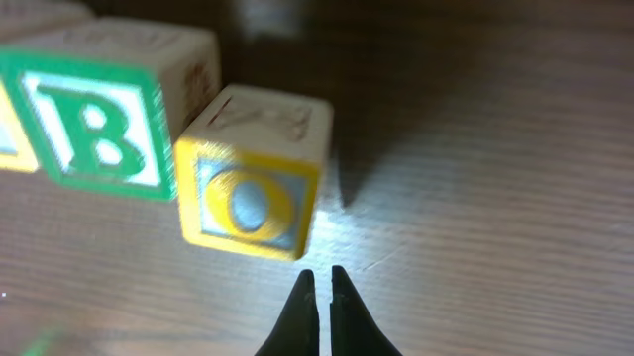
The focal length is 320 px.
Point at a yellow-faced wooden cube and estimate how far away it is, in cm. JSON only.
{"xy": [252, 147], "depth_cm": 6.2}
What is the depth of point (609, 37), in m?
0.070
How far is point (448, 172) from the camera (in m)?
0.094
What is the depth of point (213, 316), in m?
0.152
